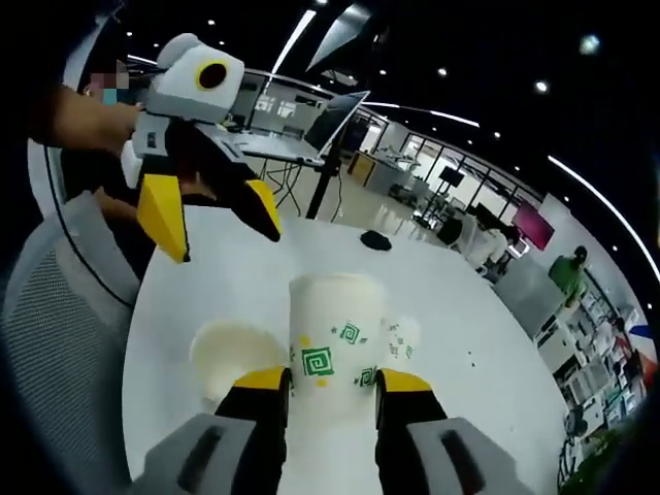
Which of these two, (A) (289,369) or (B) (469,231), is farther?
(B) (469,231)

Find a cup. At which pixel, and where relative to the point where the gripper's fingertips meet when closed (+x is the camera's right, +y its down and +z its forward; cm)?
[335, 340], offset (-0.9, -1.8, -2.6)

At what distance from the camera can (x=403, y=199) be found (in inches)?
189.24

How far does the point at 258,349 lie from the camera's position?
148mm

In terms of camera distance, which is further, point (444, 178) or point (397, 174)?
point (397, 174)

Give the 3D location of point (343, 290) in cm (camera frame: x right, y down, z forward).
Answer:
(0.6, 1.3, 10.8)

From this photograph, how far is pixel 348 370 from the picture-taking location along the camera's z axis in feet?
0.326

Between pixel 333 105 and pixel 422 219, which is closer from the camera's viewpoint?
pixel 333 105

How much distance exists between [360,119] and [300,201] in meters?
4.007

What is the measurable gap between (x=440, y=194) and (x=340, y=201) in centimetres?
283.4

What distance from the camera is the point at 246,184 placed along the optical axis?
0.422 feet

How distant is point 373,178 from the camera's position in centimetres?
447.6

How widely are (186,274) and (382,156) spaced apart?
5.389 m

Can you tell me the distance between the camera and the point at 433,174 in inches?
188.29

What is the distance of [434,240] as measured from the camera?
3755 millimetres

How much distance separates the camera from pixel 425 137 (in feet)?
15.480

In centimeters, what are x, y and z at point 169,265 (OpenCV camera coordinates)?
(-26.4, 0.2, 28.5)

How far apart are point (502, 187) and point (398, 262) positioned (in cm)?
547.9
